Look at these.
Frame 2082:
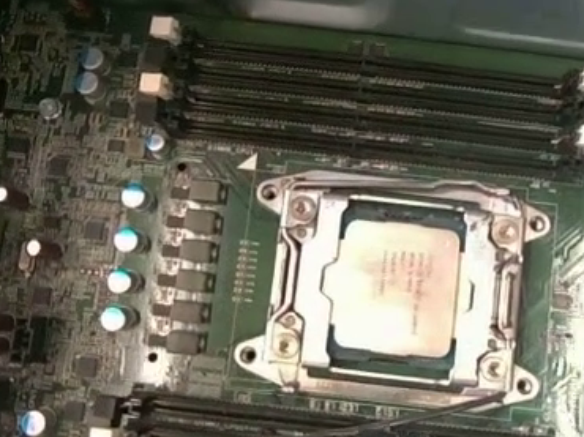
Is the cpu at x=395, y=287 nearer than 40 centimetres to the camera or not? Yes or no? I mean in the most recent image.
Yes.
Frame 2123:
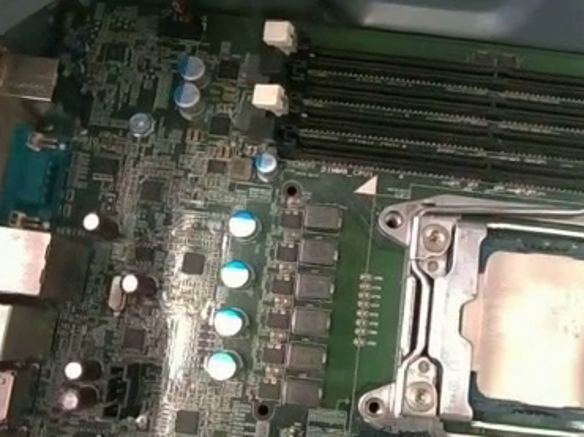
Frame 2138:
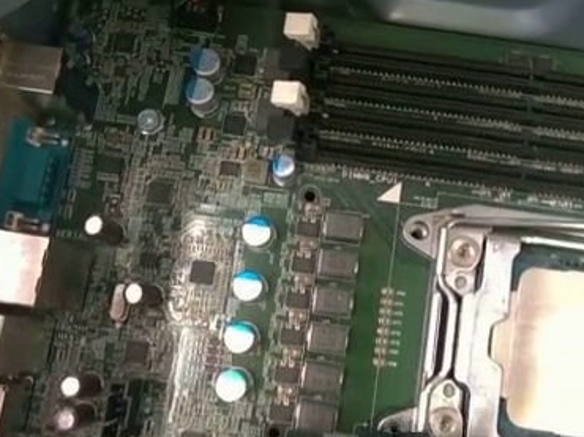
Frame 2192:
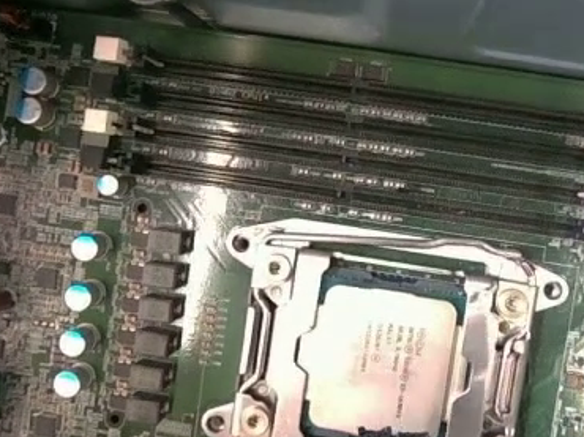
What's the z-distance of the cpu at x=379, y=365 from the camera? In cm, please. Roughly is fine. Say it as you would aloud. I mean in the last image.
Eighteen centimetres.
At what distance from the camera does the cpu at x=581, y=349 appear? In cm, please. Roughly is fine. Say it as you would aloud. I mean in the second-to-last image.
Sixteen centimetres.
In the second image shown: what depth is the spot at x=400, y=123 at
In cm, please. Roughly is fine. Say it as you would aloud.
Twenty centimetres.
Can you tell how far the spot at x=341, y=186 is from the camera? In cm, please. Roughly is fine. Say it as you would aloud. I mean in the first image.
Twenty-two centimetres.
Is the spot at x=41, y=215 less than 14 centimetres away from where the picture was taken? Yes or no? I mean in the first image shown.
No.
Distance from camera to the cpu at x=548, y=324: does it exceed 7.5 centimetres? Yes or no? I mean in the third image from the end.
Yes.
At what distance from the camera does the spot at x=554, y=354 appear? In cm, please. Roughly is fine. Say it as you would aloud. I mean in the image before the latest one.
Sixteen centimetres.
